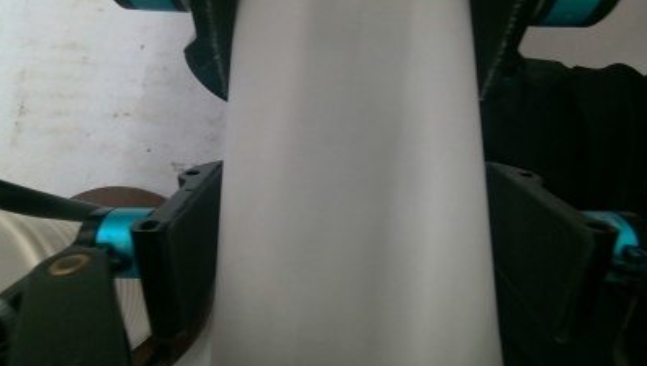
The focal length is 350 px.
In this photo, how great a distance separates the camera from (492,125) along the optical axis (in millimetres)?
346

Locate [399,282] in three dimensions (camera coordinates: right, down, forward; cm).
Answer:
(1.3, 1.7, 6.0)

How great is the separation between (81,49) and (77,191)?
0.091m

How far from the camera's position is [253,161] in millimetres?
66

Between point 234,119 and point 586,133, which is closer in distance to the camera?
point 234,119

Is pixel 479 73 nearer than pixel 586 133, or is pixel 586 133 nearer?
pixel 479 73

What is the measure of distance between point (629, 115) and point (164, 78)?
0.411m

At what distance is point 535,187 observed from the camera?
0.079 m

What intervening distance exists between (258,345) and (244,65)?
5.4 centimetres

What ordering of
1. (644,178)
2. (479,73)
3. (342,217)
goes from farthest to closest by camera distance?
1. (644,178)
2. (479,73)
3. (342,217)

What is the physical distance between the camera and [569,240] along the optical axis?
6.4 centimetres

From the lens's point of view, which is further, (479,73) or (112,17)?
(112,17)

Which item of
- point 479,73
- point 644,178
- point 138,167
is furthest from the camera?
point 644,178

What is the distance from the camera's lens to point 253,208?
0.063 meters

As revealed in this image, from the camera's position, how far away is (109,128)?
0.697 ft

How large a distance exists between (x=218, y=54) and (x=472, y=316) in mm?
69

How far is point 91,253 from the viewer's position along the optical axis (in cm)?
6.2

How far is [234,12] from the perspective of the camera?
0.240 feet

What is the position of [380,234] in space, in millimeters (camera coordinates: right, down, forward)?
(10, 9, 61)

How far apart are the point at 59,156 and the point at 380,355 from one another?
227 millimetres

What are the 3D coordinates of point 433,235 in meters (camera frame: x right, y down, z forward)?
(0.019, 0.009, 0.062)

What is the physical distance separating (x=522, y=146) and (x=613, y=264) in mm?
319

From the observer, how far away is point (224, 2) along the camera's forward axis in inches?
2.66
